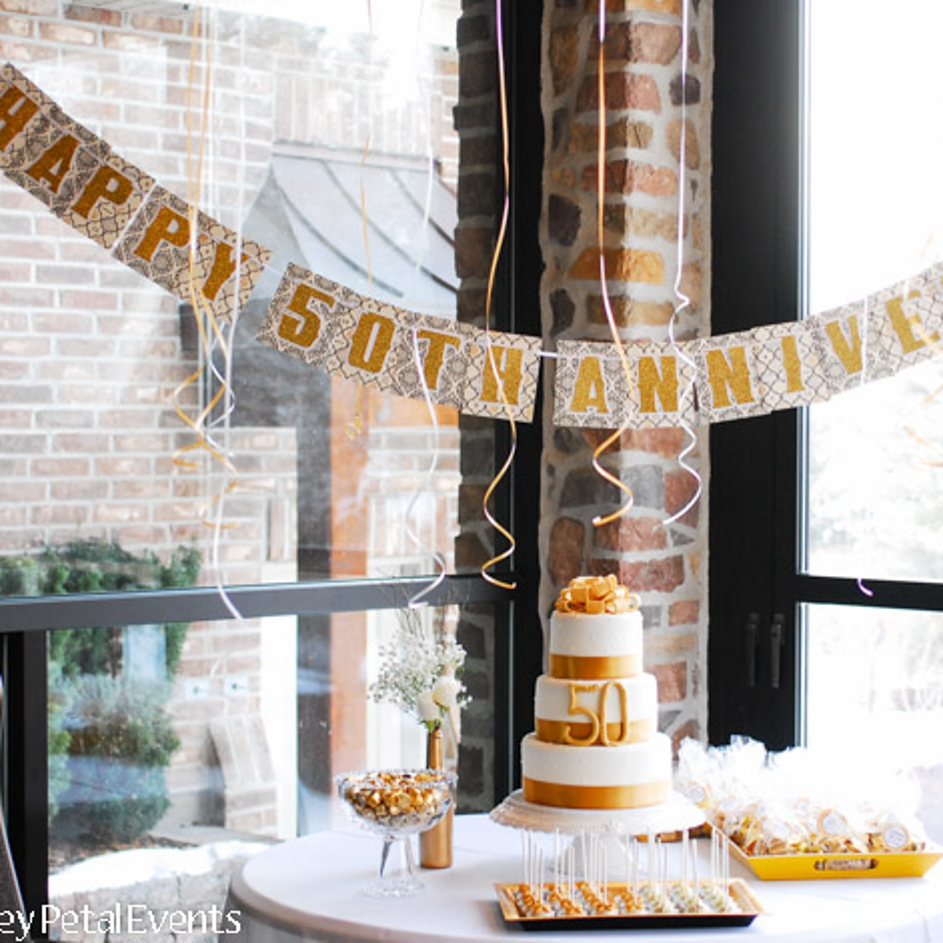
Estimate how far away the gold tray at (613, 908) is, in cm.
209.8
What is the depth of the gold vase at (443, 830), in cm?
241.2
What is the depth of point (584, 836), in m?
2.32
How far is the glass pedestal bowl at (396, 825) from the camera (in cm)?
227.0
